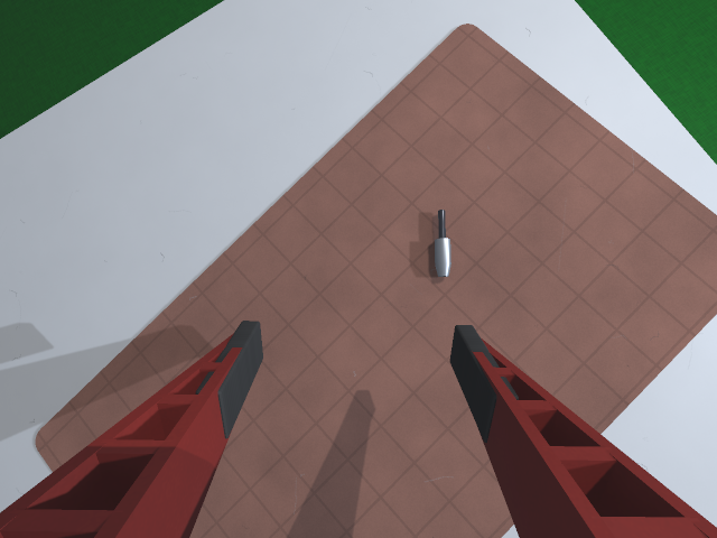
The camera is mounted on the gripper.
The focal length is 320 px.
Q: Tell me the distance from the viewpoint to the plug near 443,248. Roughly is fine.
A: Looks like 18 centimeters.
Q: Estimate the distance from the camera to point 59,156. Roughly is fine.
A: Close to 23 centimeters.
Q: Check if point 415,450 is closer to camera than point 134,266. (yes/no)
A: yes
Q: how far is point 434,300 from the plug near 443,248 in real life
Roughly is fine.
A: The distance is about 3 centimeters.
Q: I want to know how far point 333,267 is from the camera. Roughly is fine.
A: It's about 20 centimeters away.
